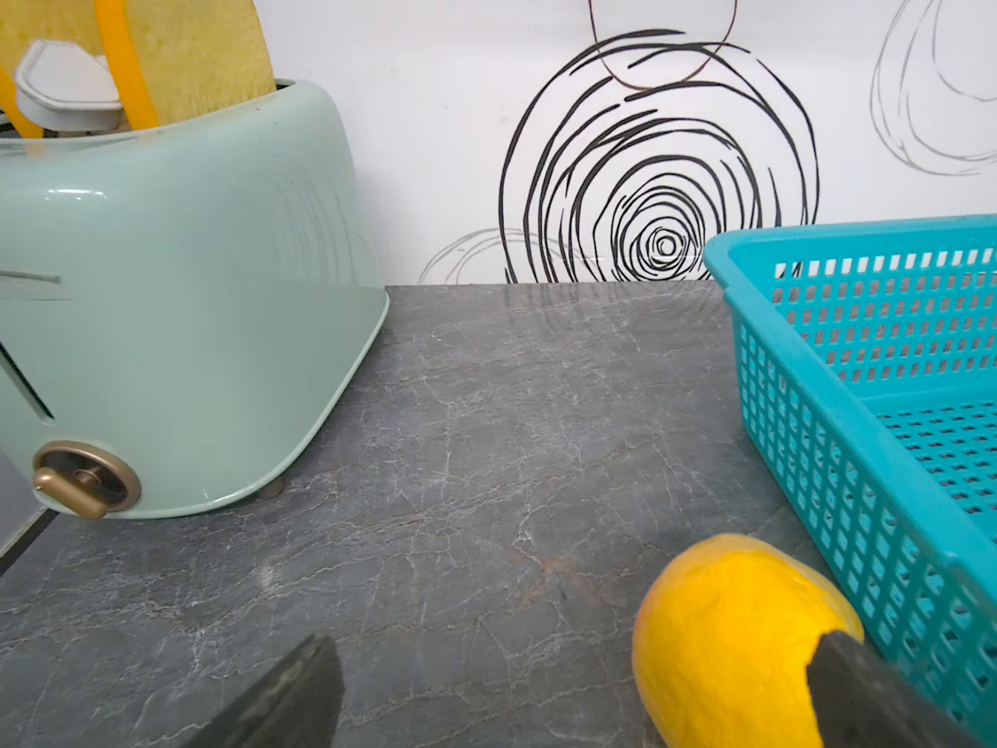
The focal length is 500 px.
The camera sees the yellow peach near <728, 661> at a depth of 14.0 cm.
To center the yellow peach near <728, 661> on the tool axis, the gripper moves 4.4 cm right and 4.4 cm down.
